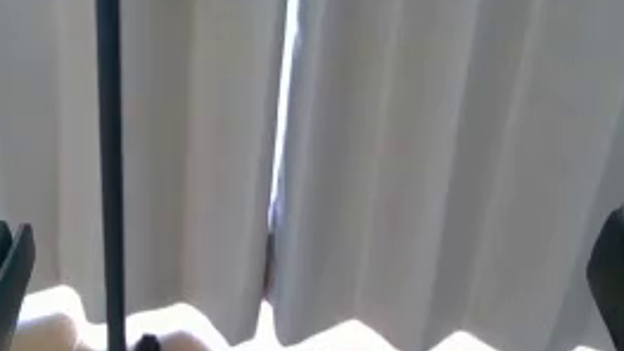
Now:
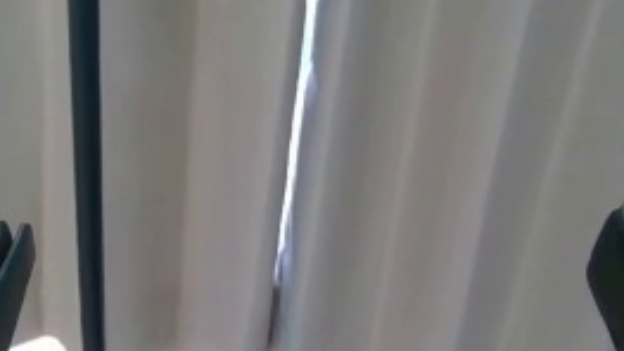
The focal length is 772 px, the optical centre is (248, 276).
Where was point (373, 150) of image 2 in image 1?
[354, 101]
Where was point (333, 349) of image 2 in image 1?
[323, 291]
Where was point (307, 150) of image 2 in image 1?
[296, 101]
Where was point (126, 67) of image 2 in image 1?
[137, 31]
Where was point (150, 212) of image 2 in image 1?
[158, 163]
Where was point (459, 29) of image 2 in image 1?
out of view
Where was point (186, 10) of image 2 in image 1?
out of view
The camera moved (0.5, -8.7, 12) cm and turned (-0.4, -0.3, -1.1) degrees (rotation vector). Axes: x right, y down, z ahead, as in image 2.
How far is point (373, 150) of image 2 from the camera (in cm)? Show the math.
Match in image 1: (354, 101)
Lens distortion: small
With the camera's turn undone = (354, 101) rotated by (0.4, 0.3, 1.1) degrees = (362, 97)
Shift in y = 97 − 150 = -53 px
Pixels from centre = 97 − 276 = -179 px
Depth = (focal length × move down − pixels from centre × move ahead) / shift = (772 × (-8.7) − (-179) × 12) / (-53) = (-6716.4 − (-2148)) / (-53) = -4568.4 / (-53) = 86.2 cm
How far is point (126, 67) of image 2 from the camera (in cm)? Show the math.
Match in image 1: (137, 31)
Lens distortion: small
With the camera's turn undone = (137, 31) rotated by (0.4, 0.3, 1.1) degrees = (146, 23)
Shift in y = 23 − 67 = -44 px
Pixels from centre = 23 − 276 = -253 px
Depth = (focal length × move down − pixels from centre × move ahead) / shift = (772 × (-8.7) − (-253) × 12) / (-44) = (-6716.4 − (-3036)) / (-44) = -3680.4 / (-44) = 83.6 cm
